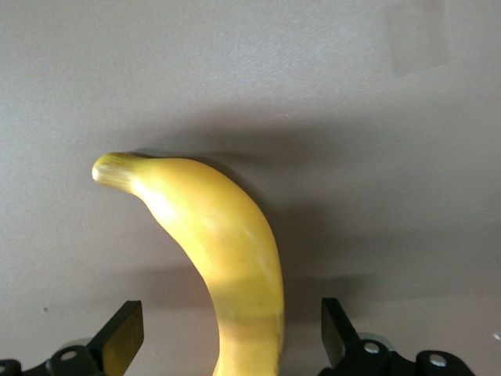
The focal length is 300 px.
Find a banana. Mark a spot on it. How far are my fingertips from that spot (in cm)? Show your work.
Where the fingertips would meet: at (233, 306), depth: about 16.4 cm
Banana: at (206, 211), depth: about 12.9 cm
Forward = object depth - fingertip depth = 12.9 - 16.4 = -3.5 cm
Right of the fingertips: about -0.9 cm
Down from the fingertips: about -5.4 cm
Distance = sqrt(forward^2 + right^2 + down^2) = sqrt((-3.5)^2 + (-0.9)^2 + (-5.4)^2) = 6.5 cm
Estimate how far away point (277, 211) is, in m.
0.16
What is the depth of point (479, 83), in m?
0.13
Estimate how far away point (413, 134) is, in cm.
14.1
